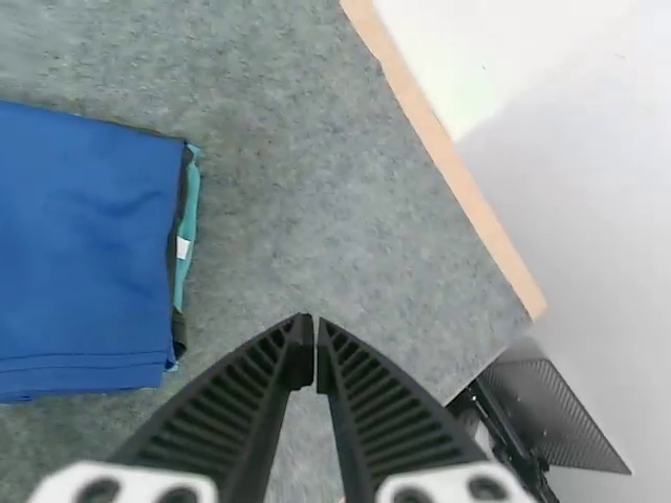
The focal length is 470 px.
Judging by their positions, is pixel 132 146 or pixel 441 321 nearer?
pixel 132 146

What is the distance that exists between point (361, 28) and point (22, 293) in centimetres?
37.7

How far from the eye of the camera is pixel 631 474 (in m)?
0.87

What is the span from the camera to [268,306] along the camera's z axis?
0.36 metres

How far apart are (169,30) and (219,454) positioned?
15.15 inches

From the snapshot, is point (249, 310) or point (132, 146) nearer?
point (132, 146)

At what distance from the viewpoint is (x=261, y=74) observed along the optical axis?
0.41 metres

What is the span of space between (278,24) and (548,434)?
96.2cm

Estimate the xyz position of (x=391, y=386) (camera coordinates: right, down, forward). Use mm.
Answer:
(10, 29, 102)

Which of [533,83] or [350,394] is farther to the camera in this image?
[533,83]

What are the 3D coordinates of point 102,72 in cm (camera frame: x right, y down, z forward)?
(-17.9, -13.2, 35.0)

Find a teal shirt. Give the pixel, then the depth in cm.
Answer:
(186, 246), 31.5 cm

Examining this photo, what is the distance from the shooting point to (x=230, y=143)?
1.243 feet

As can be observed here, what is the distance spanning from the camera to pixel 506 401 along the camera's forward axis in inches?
41.81

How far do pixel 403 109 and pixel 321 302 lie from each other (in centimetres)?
21.5

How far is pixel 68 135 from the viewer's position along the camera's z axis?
277mm

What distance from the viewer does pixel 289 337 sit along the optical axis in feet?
0.40

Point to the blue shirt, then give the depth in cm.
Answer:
(79, 250), 26.0 cm

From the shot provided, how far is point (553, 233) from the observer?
647mm
